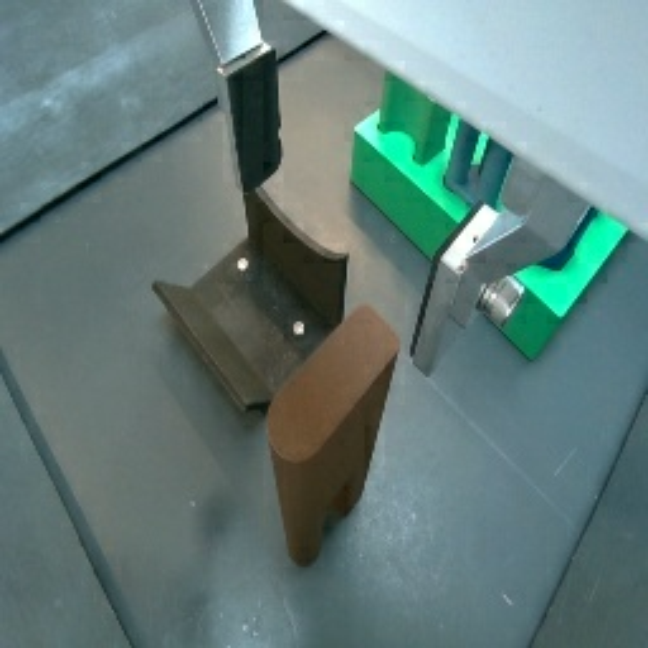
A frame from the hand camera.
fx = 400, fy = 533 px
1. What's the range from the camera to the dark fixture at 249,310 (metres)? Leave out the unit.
0.351
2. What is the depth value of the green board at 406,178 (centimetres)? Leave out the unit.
36.9
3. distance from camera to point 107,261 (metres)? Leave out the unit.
0.382
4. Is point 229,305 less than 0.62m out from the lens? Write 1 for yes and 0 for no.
1
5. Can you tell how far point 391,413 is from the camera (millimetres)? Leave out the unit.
317
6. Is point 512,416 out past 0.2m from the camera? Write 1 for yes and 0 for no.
1
